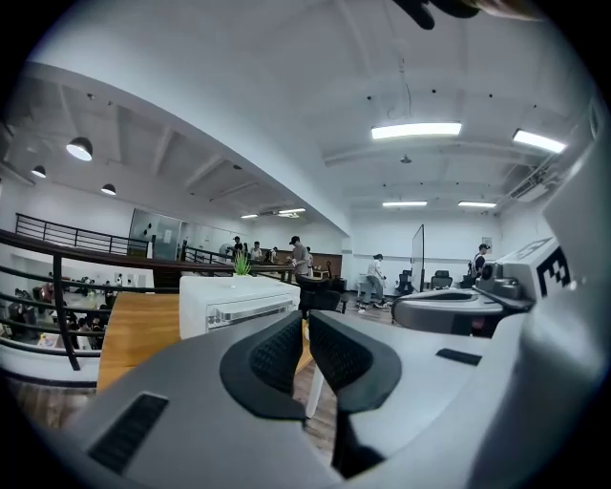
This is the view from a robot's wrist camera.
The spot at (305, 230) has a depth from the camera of 5.5 m.
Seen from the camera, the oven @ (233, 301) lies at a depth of 0.4 m.
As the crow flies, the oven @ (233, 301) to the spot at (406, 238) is 5.3 m.
